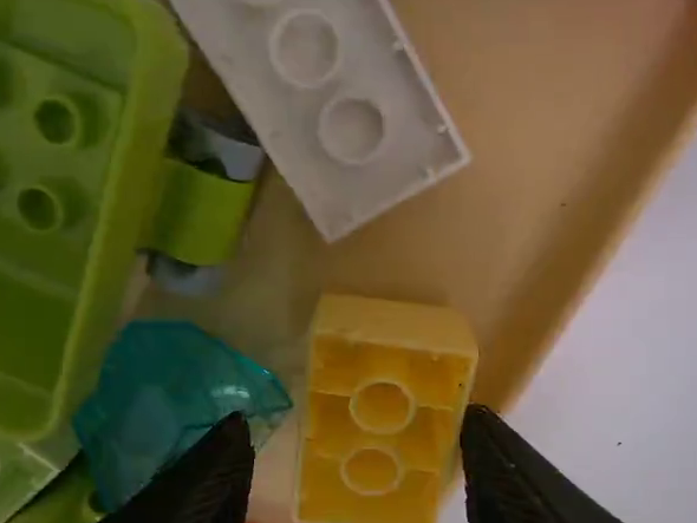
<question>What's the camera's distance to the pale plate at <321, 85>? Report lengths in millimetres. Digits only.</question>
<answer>84</answer>
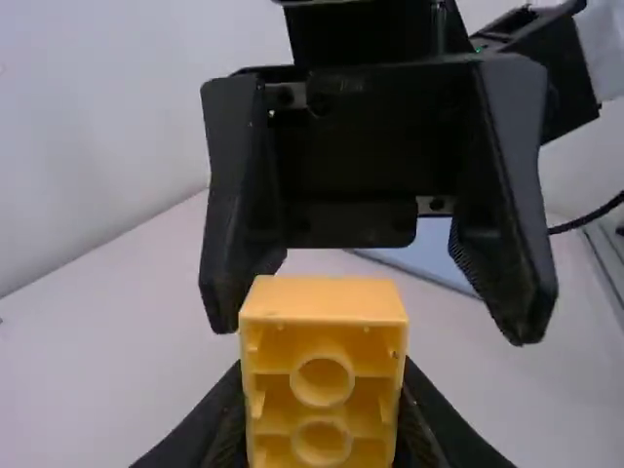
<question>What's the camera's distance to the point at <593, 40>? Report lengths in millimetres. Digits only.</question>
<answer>179</answer>
